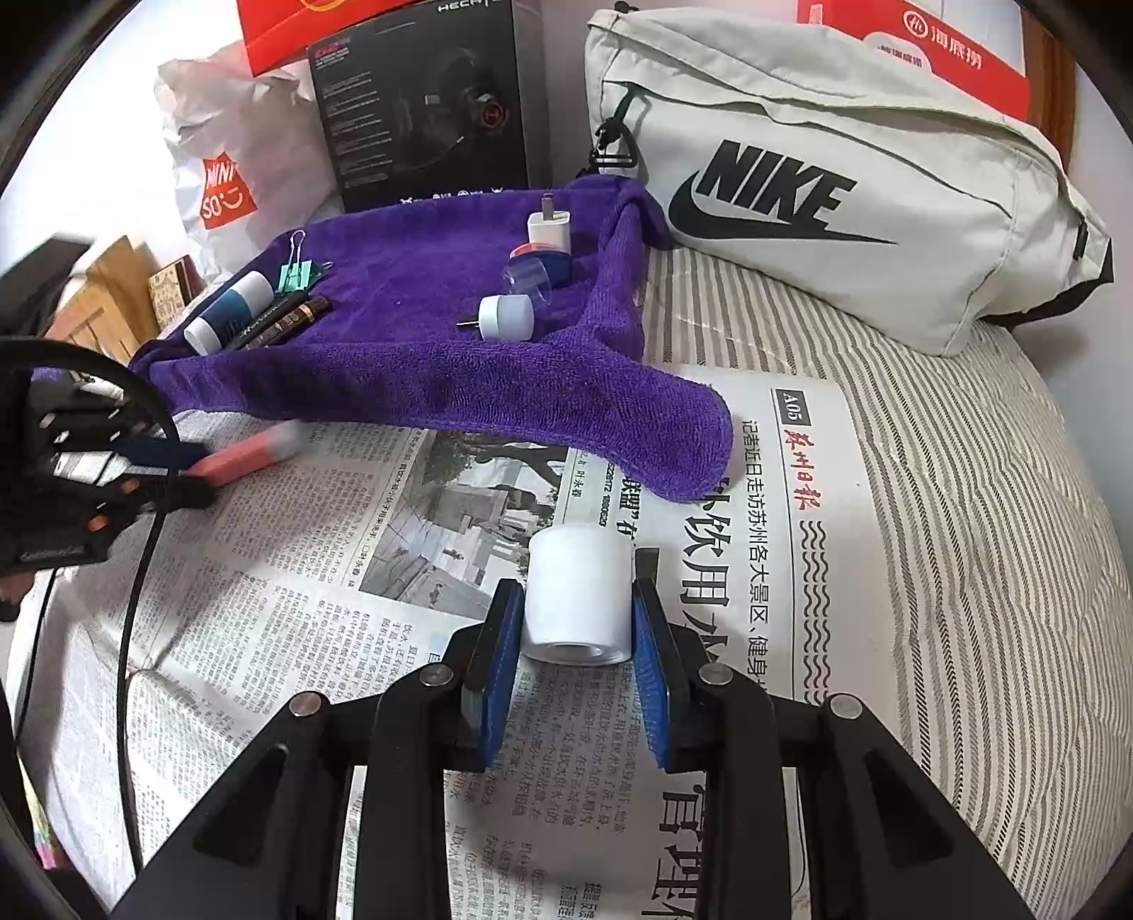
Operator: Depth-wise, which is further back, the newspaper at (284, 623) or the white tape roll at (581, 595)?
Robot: the newspaper
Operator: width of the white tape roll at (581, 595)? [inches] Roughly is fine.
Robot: around 1 in
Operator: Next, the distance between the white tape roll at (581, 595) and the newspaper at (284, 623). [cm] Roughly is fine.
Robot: around 11 cm
